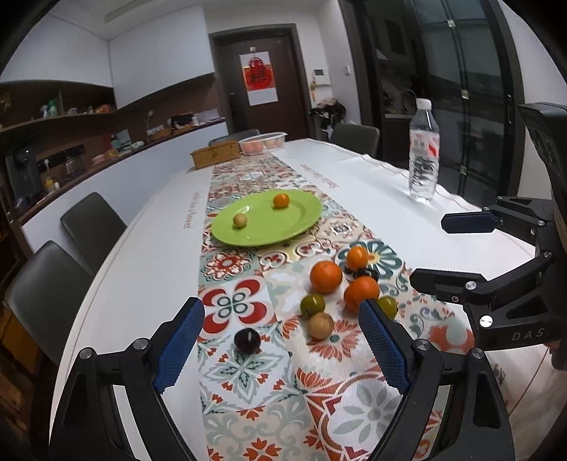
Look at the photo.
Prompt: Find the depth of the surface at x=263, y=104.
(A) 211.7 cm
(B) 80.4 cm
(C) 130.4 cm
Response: (A) 211.7 cm

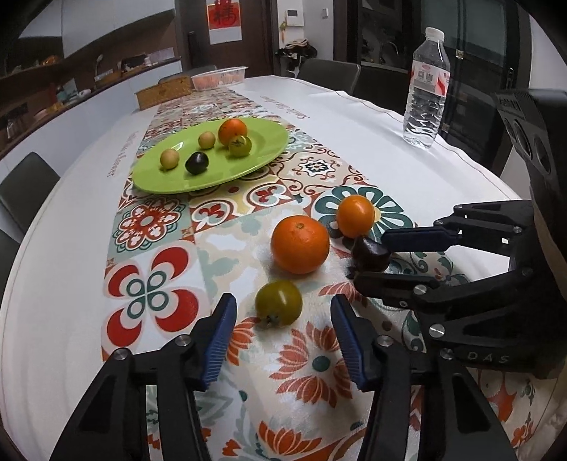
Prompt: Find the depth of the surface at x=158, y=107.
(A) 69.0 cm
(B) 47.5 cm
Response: (A) 69.0 cm

